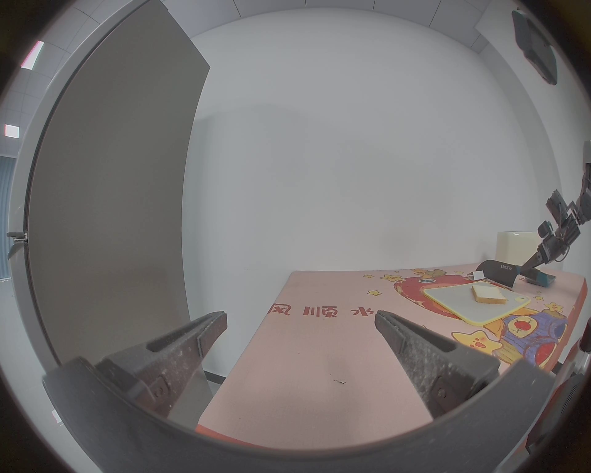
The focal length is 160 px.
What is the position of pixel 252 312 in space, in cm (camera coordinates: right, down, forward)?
(-17.4, 31.4, 60.9)

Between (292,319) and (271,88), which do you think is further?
(271,88)

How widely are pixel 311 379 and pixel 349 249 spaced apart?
49.2cm

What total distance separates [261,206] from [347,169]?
0.36m

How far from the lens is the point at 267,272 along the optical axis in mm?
604

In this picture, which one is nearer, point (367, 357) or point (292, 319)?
point (367, 357)

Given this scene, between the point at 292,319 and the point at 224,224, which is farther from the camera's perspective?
the point at 224,224

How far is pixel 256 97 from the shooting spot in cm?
60.5

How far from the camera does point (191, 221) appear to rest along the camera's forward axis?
0.64 metres

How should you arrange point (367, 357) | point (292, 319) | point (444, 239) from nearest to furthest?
1. point (367, 357)
2. point (292, 319)
3. point (444, 239)

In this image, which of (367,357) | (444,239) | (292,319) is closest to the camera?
(367,357)

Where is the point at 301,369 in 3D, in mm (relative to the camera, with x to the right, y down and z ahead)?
(7, 148, 146)

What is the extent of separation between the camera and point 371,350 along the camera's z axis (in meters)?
0.17

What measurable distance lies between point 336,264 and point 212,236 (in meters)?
0.51

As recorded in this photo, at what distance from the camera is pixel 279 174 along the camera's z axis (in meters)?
0.60

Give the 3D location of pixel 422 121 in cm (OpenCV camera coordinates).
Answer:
(61.0, -54.6, 53.6)

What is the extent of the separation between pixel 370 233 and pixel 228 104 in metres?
0.88

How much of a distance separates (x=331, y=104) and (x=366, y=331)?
0.81 metres

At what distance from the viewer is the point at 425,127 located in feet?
1.76

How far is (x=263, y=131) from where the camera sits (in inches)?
23.78

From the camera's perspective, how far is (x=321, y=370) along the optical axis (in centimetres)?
14.3

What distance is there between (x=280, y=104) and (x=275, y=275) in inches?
29.01

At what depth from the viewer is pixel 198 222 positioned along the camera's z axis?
24.89 inches
